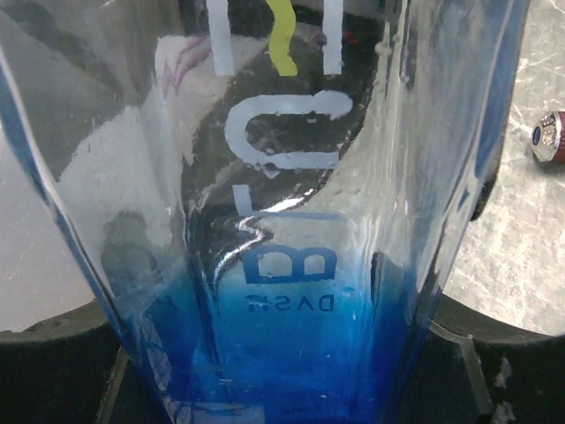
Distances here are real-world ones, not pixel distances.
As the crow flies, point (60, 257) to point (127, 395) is 39 cm.
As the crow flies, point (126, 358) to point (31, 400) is 2 cm.
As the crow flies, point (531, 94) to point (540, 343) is 37 cm.
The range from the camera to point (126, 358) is 8 cm.
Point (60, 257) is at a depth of 41 cm.
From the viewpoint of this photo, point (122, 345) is 8 cm away.
